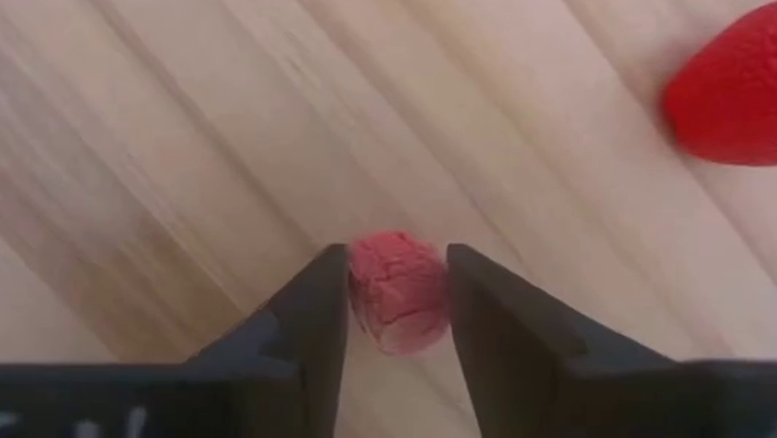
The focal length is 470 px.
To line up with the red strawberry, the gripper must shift right.
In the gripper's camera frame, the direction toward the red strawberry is up.
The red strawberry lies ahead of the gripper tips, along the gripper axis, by 0.02 m.
